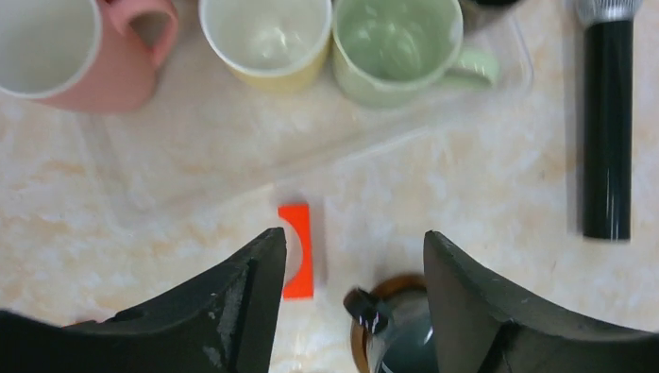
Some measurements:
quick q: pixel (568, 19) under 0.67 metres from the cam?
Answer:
Yes.
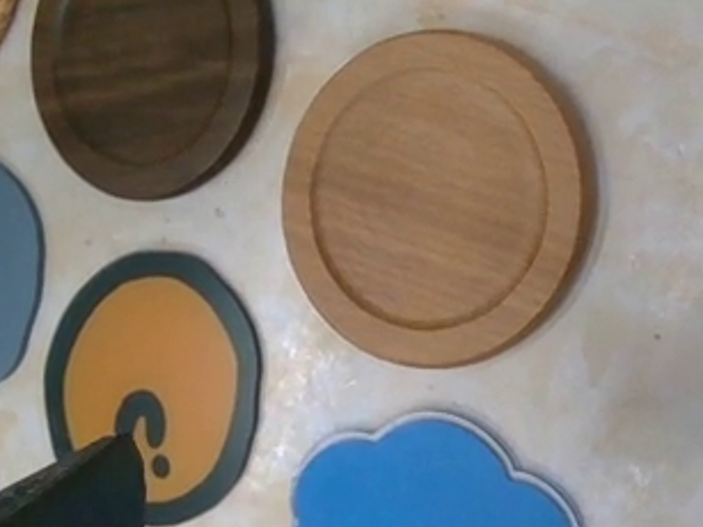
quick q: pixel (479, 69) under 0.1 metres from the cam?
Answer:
No.
